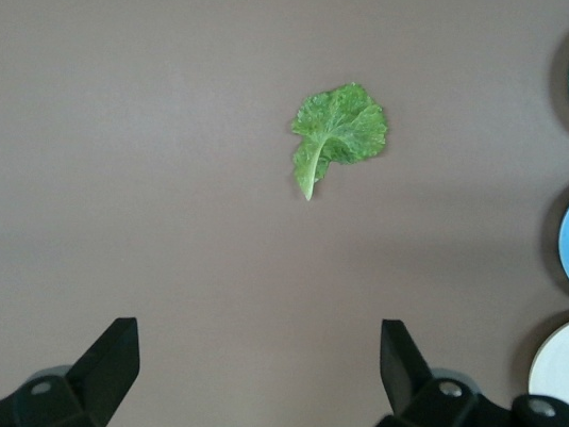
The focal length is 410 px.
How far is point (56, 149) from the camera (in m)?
0.625
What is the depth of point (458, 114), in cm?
57.6
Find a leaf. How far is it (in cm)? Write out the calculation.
Location: (339, 122)
Edge pixels: (294, 158), (376, 103)
Span in pixels = sqrt((376 - 294)**2 + (158 - 103)**2) = 99 px
True span ~ 13.8 cm
Depth = focal length * true span / span in pixels = 410 * 13.8 / 99 = 57.2 cm
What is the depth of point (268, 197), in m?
0.607
